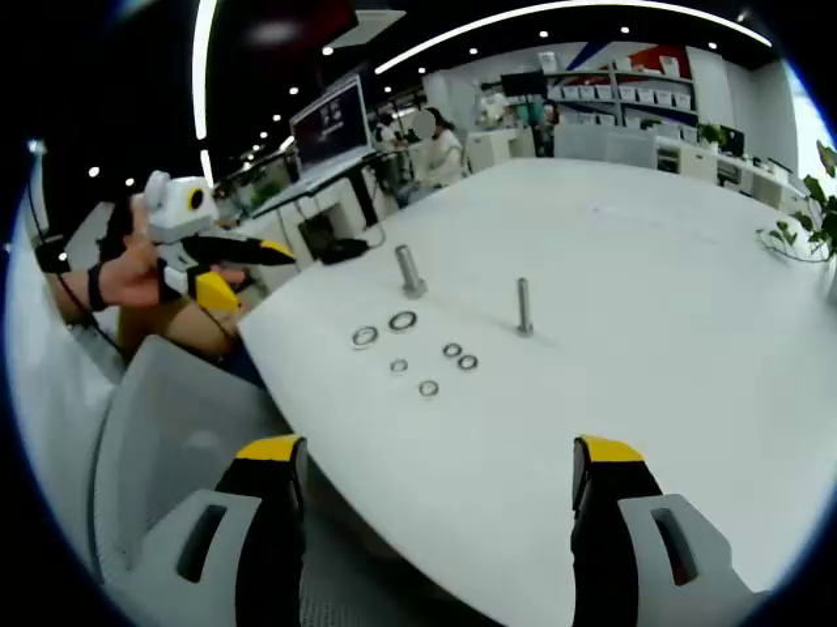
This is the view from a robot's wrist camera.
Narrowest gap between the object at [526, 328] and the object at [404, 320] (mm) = 119 millimetres
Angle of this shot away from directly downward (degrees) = 55°
